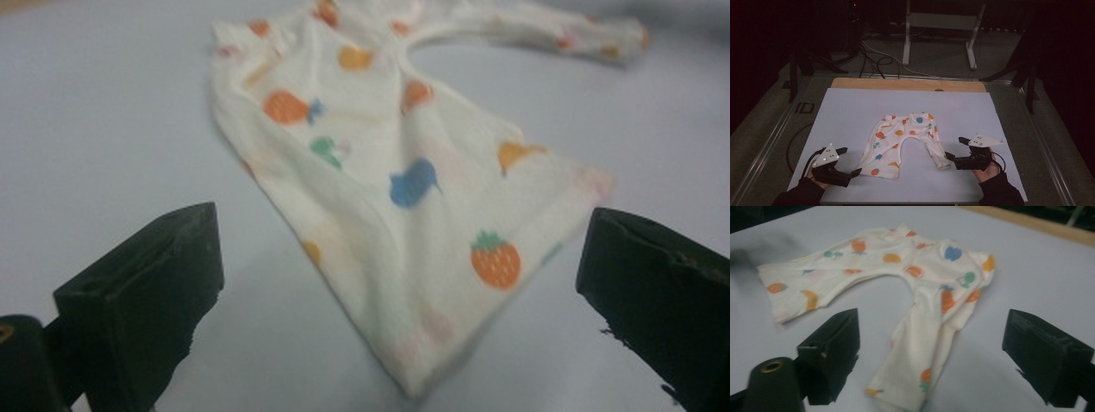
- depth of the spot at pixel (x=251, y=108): 223 mm
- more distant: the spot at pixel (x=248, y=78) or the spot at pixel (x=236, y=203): the spot at pixel (x=248, y=78)
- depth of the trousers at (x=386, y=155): 212 mm
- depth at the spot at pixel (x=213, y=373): 141 mm
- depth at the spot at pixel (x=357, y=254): 172 mm
